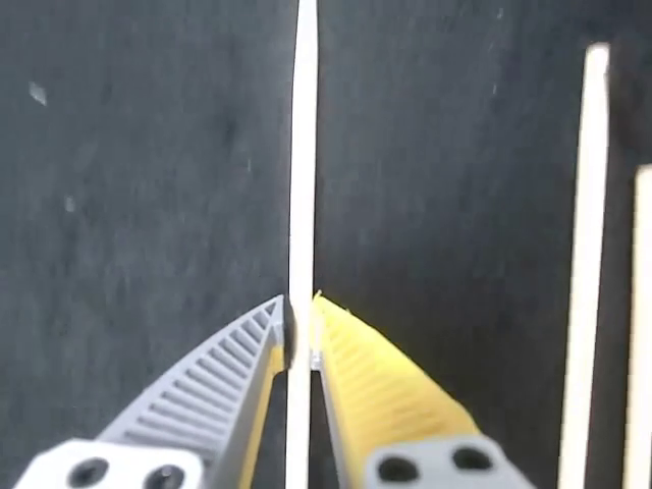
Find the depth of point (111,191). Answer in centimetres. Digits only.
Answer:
15
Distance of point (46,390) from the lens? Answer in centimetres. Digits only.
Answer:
16
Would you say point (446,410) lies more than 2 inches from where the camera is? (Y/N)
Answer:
Y
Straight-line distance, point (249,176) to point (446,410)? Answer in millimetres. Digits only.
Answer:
91
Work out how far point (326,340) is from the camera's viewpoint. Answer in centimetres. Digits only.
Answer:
12
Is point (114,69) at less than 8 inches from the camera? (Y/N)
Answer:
Y
